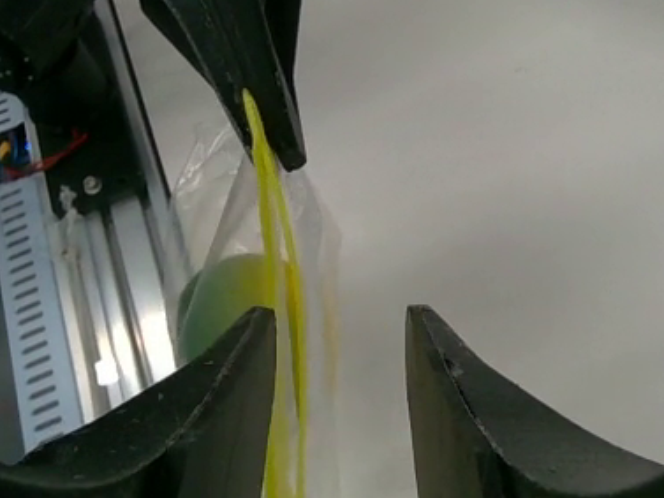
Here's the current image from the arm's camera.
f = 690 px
Between point (270, 111) and the table at (638, 185), the greater distance from the camera belongs to the table at (638, 185).
Between point (164, 129) and point (560, 379), the one closer to the camera is point (560, 379).
Point (152, 317) is at a depth of 46.5 cm.
The distance between the lens and point (143, 129) is 53.7 cm.
The distance from the camera to point (83, 62) is 49.8 cm.
